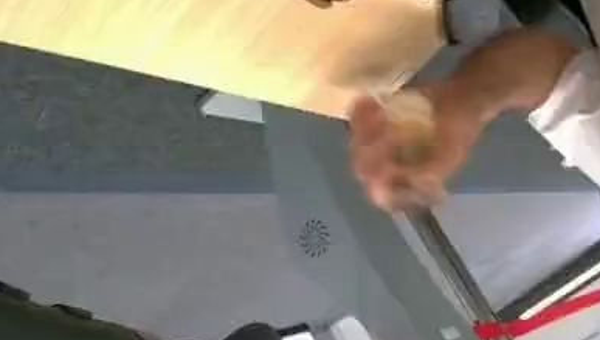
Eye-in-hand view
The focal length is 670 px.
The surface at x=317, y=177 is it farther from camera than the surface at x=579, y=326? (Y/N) N.
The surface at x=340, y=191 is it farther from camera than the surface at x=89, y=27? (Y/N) Y.
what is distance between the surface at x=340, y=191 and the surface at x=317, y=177 Approximately 0.06m.
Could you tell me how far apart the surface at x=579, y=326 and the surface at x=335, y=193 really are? Around 6.78m.
